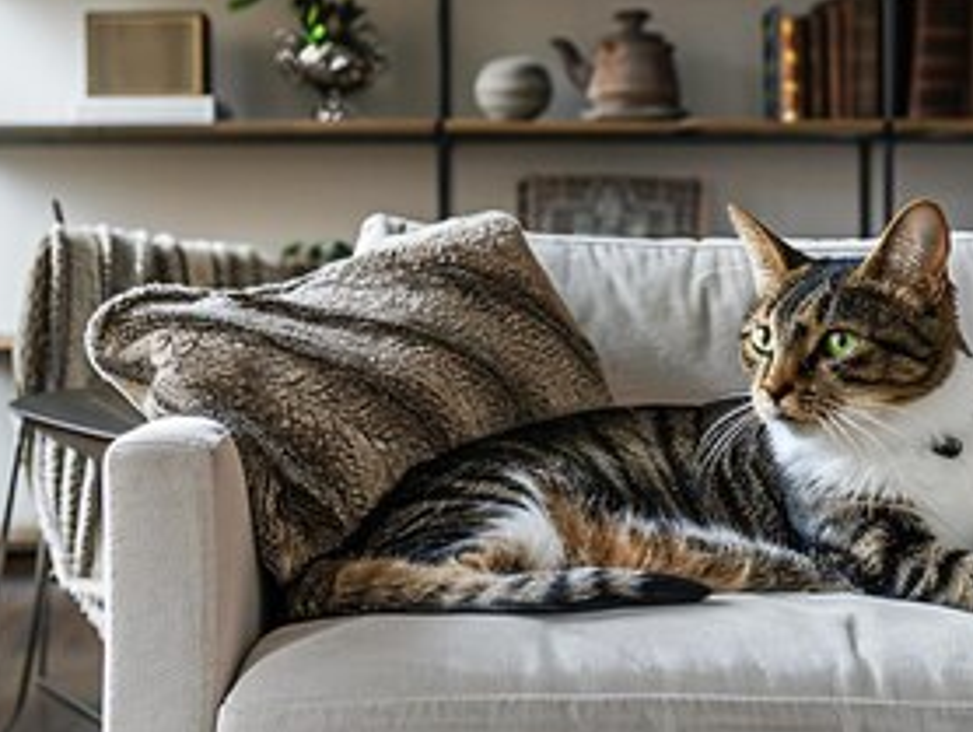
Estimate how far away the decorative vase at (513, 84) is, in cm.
405.9
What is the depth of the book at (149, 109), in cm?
405.5
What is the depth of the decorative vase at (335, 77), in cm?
410.9
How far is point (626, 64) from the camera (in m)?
4.023
